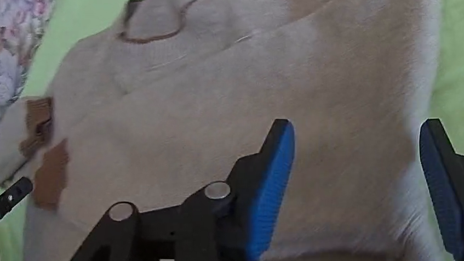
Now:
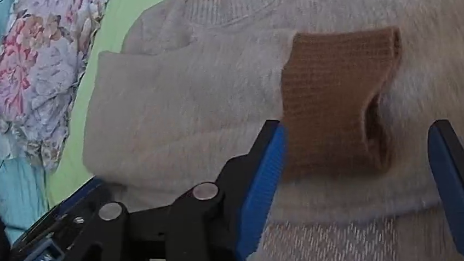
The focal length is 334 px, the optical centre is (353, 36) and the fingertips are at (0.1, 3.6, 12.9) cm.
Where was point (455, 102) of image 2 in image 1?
[318, 175]
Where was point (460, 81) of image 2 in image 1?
[325, 157]
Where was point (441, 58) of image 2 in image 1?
[314, 133]
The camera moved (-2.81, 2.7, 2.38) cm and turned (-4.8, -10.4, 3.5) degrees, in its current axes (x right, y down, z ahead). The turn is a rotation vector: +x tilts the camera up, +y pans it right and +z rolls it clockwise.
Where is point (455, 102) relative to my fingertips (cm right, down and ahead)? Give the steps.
Same point in image 1: (318, 175)
Lens distortion: too large to triangulate
Depth ~ 12.8 cm
Right of the camera ~ 4.1 cm
Down from the camera ~ 2.7 cm
Offset = (right, down, depth) - fingertips = (4.1, 2.7, 12.8) - (0.1, 3.6, 12.9) = (4.0, -0.9, -0.1) cm
Between the fingers? maybe
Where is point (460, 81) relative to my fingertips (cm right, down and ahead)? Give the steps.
Same point in image 1: (325, 157)
Lens distortion: too large to triangulate
Depth ~ 13.3 cm
Right of the camera ~ 4.4 cm
Down from the camera ~ 1.9 cm
Offset = (right, down, depth) - fingertips = (4.4, 1.9, 13.3) - (0.1, 3.6, 12.9) = (4.3, -1.7, 0.4) cm
Between the fingers? maybe
